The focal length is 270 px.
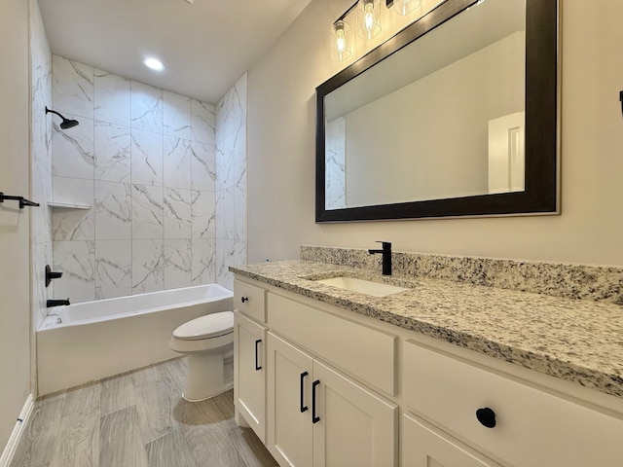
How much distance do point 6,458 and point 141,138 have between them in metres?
2.55

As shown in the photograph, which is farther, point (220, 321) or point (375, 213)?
point (220, 321)

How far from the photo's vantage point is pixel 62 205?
216cm

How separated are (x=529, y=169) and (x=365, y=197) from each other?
0.71 metres

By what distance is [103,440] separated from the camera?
1392mm

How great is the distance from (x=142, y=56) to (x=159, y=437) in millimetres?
2839

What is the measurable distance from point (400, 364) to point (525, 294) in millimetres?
489

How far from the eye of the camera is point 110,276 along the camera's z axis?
2590 mm

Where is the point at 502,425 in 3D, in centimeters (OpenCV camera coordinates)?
(34, 34, 47)

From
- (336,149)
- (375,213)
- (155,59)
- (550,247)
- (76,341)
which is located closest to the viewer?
(550,247)

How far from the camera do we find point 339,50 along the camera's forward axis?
4.95 ft

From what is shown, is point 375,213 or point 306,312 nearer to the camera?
point 306,312

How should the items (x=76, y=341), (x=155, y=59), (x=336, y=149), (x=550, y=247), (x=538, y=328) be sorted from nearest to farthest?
(x=538, y=328), (x=550, y=247), (x=336, y=149), (x=76, y=341), (x=155, y=59)

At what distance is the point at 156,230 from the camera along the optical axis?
2.87 m

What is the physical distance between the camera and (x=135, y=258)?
2742mm

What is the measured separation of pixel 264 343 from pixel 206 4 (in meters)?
2.15

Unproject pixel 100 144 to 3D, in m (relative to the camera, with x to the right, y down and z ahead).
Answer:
(-2.01, -0.85, 2.53)

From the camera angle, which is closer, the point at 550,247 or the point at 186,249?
the point at 550,247

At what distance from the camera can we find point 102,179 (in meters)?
2.55

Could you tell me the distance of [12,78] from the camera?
1.37m

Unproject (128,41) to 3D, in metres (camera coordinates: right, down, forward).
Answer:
(-1.46, -1.53, 2.11)

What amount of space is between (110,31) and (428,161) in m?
2.52

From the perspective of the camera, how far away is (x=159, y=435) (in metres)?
1.43
